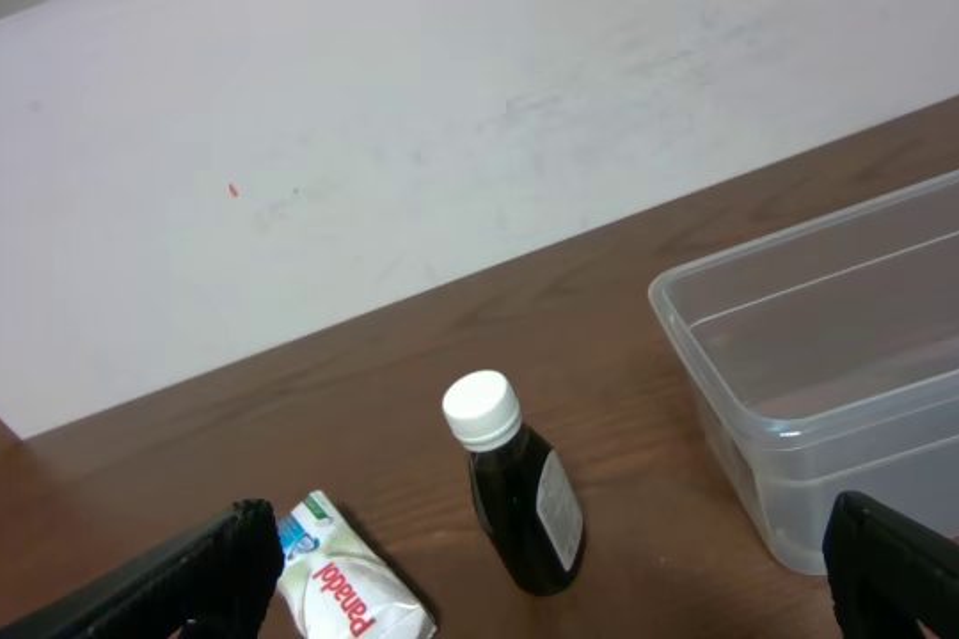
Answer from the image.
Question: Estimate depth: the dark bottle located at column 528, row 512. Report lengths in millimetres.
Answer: 252 millimetres

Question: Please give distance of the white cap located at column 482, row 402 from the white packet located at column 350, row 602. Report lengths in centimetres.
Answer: 12.6 centimetres

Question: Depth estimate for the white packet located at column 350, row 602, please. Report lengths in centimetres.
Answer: 27.2 centimetres

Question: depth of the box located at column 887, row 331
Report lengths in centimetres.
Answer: 33.6 centimetres

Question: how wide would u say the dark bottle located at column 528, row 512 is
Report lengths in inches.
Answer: 1.7 inches

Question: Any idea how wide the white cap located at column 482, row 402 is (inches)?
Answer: 1.1 inches

